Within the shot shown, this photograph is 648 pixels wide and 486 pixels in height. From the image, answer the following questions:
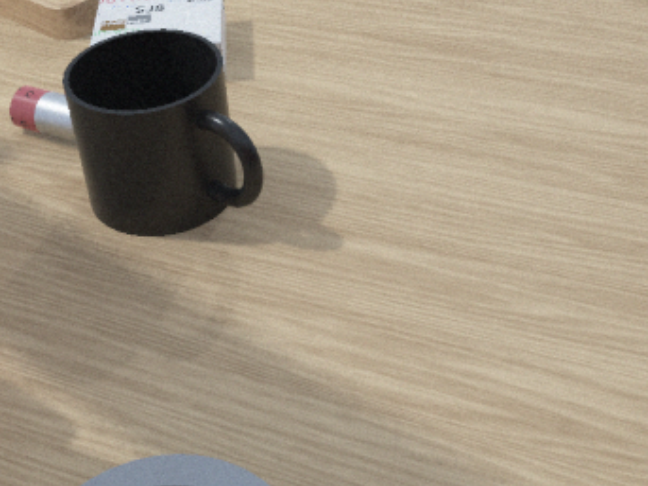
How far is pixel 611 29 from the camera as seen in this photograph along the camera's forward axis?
690 millimetres

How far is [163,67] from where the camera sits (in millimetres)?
577

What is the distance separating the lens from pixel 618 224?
545 mm

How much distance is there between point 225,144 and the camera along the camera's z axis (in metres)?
0.551

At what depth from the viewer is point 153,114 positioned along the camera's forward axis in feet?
1.656

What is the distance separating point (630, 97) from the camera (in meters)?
0.630

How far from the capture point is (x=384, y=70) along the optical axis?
0.666 metres
